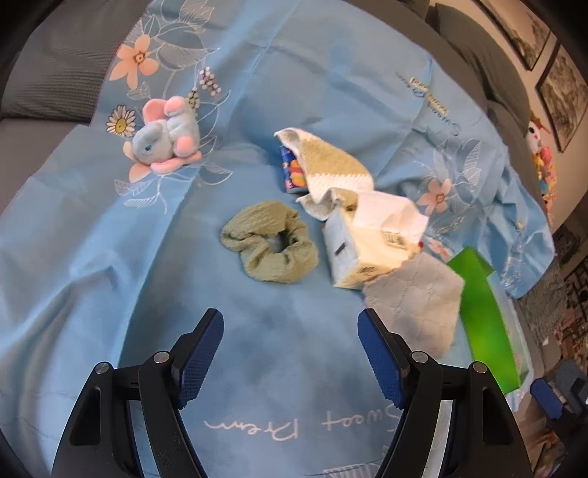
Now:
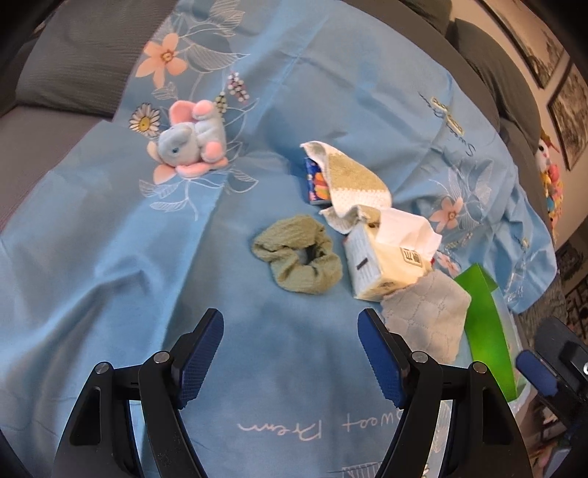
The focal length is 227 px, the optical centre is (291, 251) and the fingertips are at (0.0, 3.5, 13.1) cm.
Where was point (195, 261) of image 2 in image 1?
[160, 254]
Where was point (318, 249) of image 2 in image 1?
[291, 235]
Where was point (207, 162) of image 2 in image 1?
[180, 157]
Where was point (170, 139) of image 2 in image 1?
[143, 137]
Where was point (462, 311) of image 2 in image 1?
[454, 297]
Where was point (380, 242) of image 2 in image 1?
[358, 225]
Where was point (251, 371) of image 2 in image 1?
[219, 366]
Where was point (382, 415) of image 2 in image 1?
[369, 412]
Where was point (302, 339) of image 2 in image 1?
[276, 331]
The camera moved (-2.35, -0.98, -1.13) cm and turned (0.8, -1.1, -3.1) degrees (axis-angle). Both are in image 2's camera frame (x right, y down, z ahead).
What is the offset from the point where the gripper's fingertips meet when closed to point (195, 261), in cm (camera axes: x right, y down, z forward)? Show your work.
Match in image 1: (160, 254)
Lens distortion: too large to triangulate
Depth by eye ≈ 18.2 cm
Right of the camera ≈ -8.2 cm
Down from the camera ≈ 0.8 cm
Offset = (right, down, depth) − fingertips = (-8.2, 0.8, 18.2) − (0.0, 3.5, 13.1) = (-8.2, -2.7, 5.1) cm
If I closed now, would that point be between the fingertips? no
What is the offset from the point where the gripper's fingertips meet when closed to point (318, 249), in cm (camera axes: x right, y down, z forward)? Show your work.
Match in image 1: (291, 235)
Lens distortion: small
Corrected for the turn = (291, 235) rotated by (-0.8, 1.1, 3.1) degrees = (296, 238)
Shift in x = 296 − 318 = -22 px
Pixels from centre = 296 − 291 = 5 px
Depth = (focal length × move right − pixels from centre × move ahead) / shift = (227 × (-2.35) − 5 × (-1.13)) / (-22) = (-533.45 − (-5.65)) / (-22) = -527.8 / (-22) = 24.0 cm
Right of the camera = (x − centre x) × depth / focal length = (318 − 291) × 24.0 / 227 = 2.9 cm
Down from the camera = (y − centre y) × depth / focal length = (249 − 251) × 24.0 / 227 = -0.2 cm
Offset = (right, down, depth) − fingertips = (2.9, -0.2, 24.0) − (0.0, 3.5, 13.1) = (2.9, -3.7, 10.9) cm
If I closed now, would that point be between the fingertips? no
